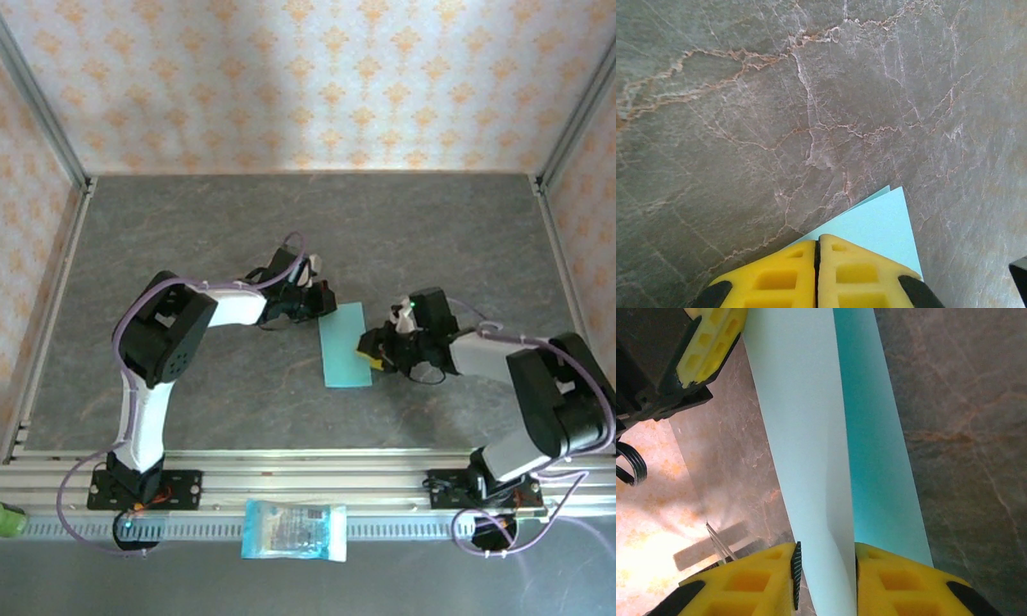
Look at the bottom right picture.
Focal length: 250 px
Fingertips to the paper at <802, 436>, what's the distance? 5.9 cm.
